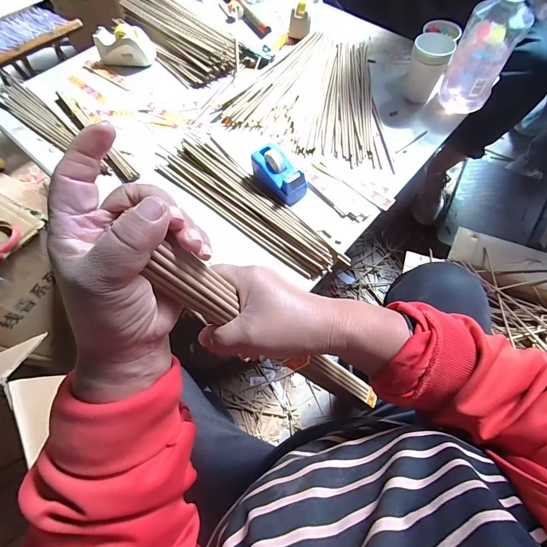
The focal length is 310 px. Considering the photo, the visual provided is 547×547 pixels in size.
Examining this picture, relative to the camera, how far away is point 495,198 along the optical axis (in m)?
0.88

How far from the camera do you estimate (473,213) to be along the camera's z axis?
0.86 m

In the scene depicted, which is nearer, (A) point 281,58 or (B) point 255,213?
(B) point 255,213

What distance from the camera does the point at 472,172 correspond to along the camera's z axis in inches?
36.22

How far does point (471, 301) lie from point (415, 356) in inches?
10.35

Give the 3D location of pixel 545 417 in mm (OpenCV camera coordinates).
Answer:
(192, 101, 206)

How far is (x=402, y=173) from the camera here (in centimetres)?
53.1

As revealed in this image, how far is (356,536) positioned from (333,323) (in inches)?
4.84

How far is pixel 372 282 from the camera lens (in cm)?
90.8

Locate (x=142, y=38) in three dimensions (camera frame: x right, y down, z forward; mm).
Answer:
(-287, -519, 682)

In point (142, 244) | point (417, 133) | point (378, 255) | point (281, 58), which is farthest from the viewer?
point (378, 255)

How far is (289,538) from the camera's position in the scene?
7.04 inches

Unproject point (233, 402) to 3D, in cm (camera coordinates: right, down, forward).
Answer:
(-9.8, 32.8, 79.6)

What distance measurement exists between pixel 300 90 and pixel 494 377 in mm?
629

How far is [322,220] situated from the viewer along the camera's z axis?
51.0cm

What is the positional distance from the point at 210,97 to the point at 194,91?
45mm

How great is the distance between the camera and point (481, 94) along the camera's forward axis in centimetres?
56.2

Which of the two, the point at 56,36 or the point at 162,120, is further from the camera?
the point at 56,36

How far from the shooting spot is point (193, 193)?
1.753 feet

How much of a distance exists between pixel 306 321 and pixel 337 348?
3.3 centimetres

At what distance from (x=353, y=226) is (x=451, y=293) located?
17.8cm

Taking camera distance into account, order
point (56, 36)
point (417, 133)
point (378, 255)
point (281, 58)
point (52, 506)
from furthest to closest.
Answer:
1. point (56, 36)
2. point (378, 255)
3. point (281, 58)
4. point (417, 133)
5. point (52, 506)

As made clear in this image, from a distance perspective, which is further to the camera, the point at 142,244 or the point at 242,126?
the point at 242,126
